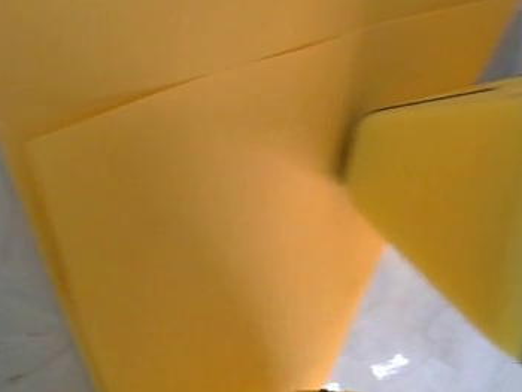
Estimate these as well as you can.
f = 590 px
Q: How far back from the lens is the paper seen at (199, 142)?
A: Estimated at 8.2 cm.
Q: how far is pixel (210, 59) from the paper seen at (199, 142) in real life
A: Around 1.1 cm, point to point.
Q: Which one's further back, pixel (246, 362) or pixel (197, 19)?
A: Pixel (246, 362) is farther.
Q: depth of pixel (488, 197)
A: It's about 7.1 cm away.
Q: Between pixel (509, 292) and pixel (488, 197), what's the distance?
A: 1.2 cm or so.
